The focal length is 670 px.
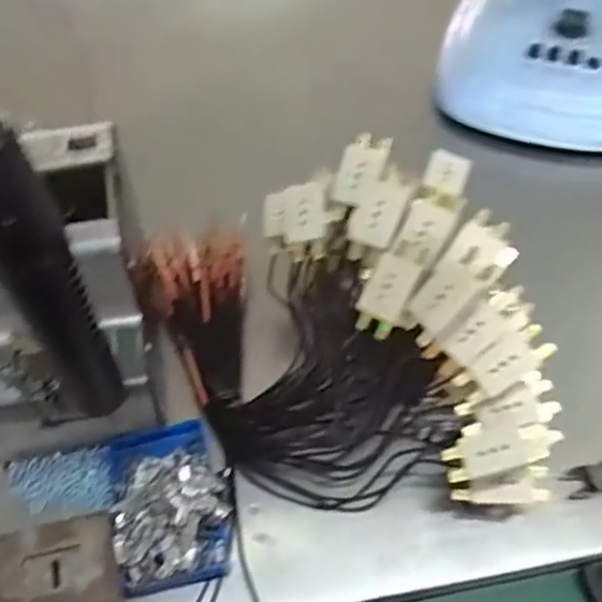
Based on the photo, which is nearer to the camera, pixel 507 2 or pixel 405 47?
pixel 507 2

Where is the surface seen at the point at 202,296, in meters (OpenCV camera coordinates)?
(-0.080, 0.000, 0.537)

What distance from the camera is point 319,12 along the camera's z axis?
93.1cm

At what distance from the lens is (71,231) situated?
396mm

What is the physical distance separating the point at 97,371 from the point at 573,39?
0.566 meters

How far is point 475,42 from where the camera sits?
72.4 cm

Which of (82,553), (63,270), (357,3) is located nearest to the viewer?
(63,270)

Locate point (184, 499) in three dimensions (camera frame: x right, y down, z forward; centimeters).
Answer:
(-7.6, 12.9, 41.1)

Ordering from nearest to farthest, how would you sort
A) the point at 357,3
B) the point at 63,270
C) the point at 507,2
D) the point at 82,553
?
1. the point at 63,270
2. the point at 82,553
3. the point at 507,2
4. the point at 357,3

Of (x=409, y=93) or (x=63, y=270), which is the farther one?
(x=409, y=93)

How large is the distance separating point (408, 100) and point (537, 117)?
304 millimetres

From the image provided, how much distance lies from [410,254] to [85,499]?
0.901 ft

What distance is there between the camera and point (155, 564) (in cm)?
39.6

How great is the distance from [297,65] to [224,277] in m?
0.485

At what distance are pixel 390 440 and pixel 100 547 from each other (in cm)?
20.8

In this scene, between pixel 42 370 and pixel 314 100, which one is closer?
pixel 42 370

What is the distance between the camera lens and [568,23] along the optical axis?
71.7 centimetres

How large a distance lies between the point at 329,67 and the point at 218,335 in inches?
21.46

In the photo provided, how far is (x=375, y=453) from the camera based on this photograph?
45.9 centimetres

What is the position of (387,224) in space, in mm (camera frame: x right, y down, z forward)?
(53, -44, 436)

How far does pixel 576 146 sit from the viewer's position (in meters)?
0.673

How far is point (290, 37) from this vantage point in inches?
36.76

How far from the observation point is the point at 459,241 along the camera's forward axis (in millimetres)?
440
